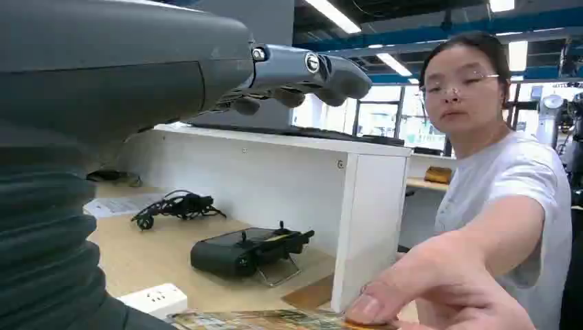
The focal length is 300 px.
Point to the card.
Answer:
(262,319)

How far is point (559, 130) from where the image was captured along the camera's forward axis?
1.455 meters

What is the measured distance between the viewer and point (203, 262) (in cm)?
46.1
